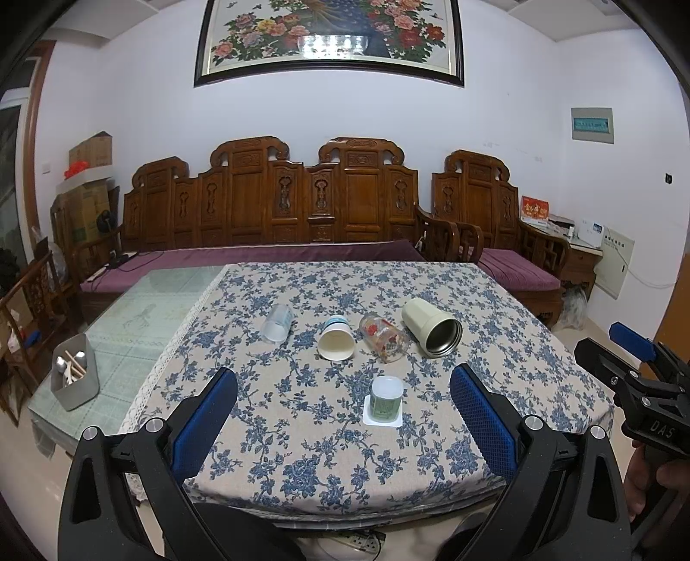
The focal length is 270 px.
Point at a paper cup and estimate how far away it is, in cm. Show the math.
Position in the image: (336, 341)
Opposite edges: (319, 338), (353, 338)
Apparent span = 353 − 319 = 34 px
True span ≈ 6.4 cm
Distance = focal length × true span / apparent span = 270 × 6.4 / 34 = 50.8 cm
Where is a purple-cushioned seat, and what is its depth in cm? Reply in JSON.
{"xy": [516, 273], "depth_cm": 115.7}
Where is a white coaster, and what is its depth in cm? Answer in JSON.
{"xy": [367, 419], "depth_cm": 38.4}
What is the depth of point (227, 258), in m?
1.347
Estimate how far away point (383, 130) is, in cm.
142.7
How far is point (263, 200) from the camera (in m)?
1.508
